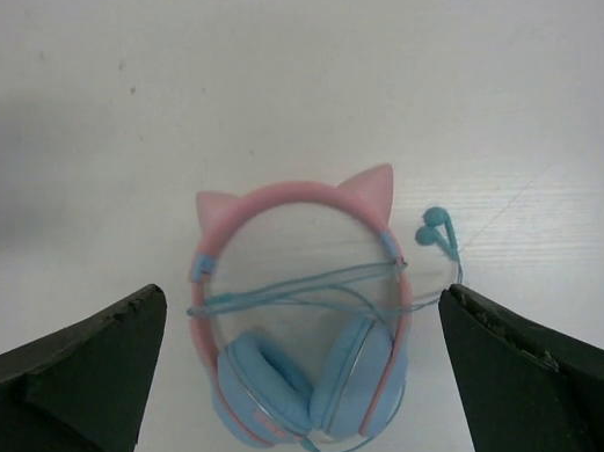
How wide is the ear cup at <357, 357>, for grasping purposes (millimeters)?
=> 38 mm
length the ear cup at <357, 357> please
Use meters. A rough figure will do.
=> 0.08 m
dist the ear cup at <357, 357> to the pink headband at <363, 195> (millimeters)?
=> 134 mm
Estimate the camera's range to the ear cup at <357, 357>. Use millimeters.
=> 304 mm
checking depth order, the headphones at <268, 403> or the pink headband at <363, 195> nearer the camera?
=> the headphones
